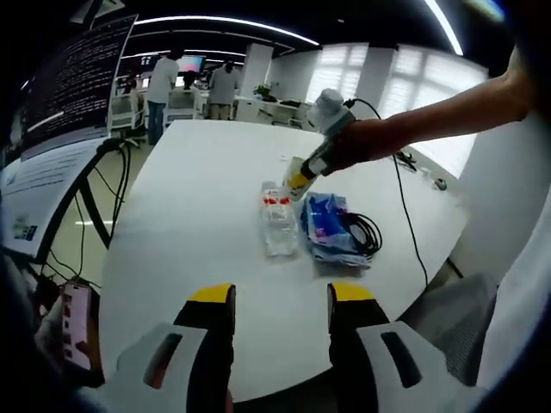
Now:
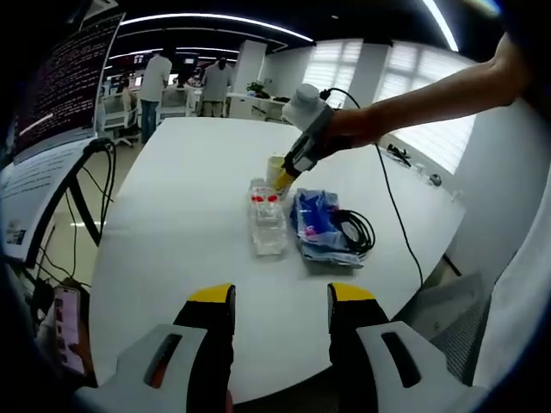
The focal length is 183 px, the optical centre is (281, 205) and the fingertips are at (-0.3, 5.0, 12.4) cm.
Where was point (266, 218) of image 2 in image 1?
[278, 219]
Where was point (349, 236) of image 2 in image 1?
[357, 238]
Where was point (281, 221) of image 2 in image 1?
[293, 223]
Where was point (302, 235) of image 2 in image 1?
[313, 237]
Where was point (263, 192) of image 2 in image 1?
[275, 194]
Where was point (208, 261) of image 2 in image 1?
[220, 261]
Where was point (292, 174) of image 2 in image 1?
[307, 176]
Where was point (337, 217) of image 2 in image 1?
[346, 220]
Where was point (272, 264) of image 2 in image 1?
[283, 265]
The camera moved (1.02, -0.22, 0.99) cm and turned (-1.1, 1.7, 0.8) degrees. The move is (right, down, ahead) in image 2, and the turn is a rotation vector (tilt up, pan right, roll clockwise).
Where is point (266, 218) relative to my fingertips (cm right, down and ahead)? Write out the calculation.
In image 1: (278, 219)
Lens distortion: small
Without the rotation = (278, 219) rotated by (1.1, -1.7, -0.8) degrees = (273, 216)
Shift in x = 273 − 266 = 7 px, too small to triangulate
Depth by eye ≈ 29.0 cm
Right of the camera = (x − centre x) × depth / focal length = (266 − 281) × 29.0 / 183 = -2.4 cm
Down from the camera = (y − centre y) × depth / focal length = (218 − 205) × 29.0 / 183 = 2.1 cm
From the fingertips = (right, down, depth) − fingertips = (-2.4, 2.1, 29.0) − (-0.3, 5.0, 12.4) = (-2.1, -2.9, 16.6) cm
Is that point where the fingertips would close? no
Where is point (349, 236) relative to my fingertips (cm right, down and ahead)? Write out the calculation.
In image 1: (357, 238)
Lens distortion: small
Without the rotation = (357, 238) rotated by (1.1, -1.7, -0.8) degrees = (351, 233)
Shift in y = 233 − 236 = -3 px, too small to triangulate
Depth by eye ≈ 35.3 cm
Right of the camera ≈ 13.9 cm
Down from the camera ≈ 6.4 cm
From the fingertips = (right, down, depth) − fingertips = (13.9, 6.4, 35.3) − (-0.3, 5.0, 12.4) = (14.2, 1.4, 22.9) cm
Is that point where the fingertips would close? no
